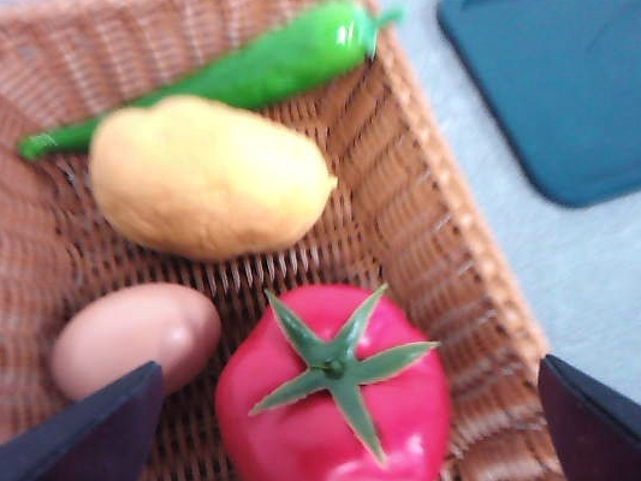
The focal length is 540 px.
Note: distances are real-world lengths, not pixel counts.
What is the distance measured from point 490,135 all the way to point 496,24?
3.26 inches

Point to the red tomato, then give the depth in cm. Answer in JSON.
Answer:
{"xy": [333, 423], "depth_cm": 15.9}

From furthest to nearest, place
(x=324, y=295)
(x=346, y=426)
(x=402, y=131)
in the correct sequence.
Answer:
(x=402, y=131), (x=324, y=295), (x=346, y=426)

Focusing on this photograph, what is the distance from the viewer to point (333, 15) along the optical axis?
0.759ft

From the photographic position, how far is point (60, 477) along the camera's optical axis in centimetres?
9.0

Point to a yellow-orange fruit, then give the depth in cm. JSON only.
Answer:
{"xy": [207, 176], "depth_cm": 20.7}

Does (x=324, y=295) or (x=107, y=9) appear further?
(x=107, y=9)

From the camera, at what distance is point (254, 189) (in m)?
0.209

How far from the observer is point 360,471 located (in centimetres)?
15.6

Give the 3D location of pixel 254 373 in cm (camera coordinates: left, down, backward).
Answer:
(2.1, 4.2, -17.2)

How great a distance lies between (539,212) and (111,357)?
216 mm

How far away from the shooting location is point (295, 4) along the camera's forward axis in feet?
0.880

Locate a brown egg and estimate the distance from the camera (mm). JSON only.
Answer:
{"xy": [132, 338], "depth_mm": 199}

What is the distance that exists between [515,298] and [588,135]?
156 millimetres

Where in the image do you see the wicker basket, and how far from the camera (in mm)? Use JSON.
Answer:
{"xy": [441, 230], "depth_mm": 217}

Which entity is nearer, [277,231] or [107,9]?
[277,231]

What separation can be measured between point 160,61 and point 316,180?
109mm

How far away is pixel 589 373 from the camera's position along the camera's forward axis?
0.249 metres

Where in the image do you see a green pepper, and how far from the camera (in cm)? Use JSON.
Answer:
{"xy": [248, 72], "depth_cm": 24.9}

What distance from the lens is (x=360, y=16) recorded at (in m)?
0.233

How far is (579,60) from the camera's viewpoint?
0.328m

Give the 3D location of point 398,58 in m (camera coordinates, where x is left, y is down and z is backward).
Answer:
(-0.035, -0.081, -0.240)
